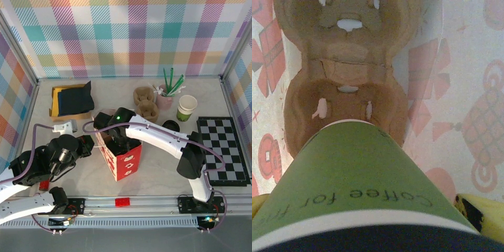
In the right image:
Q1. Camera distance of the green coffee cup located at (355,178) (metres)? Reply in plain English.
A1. Looking through the camera, the green coffee cup located at (355,178) is about 0.061 m away.

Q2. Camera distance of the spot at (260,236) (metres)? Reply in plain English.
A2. Looking through the camera, the spot at (260,236) is about 0.046 m away.

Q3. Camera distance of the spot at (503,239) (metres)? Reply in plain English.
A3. Looking through the camera, the spot at (503,239) is about 0.064 m away.

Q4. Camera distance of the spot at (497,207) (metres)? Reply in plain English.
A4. Looking through the camera, the spot at (497,207) is about 0.078 m away.

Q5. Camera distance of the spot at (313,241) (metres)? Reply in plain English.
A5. Looking through the camera, the spot at (313,241) is about 0.042 m away.

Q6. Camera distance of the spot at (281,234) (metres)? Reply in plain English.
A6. Looking through the camera, the spot at (281,234) is about 0.044 m away.

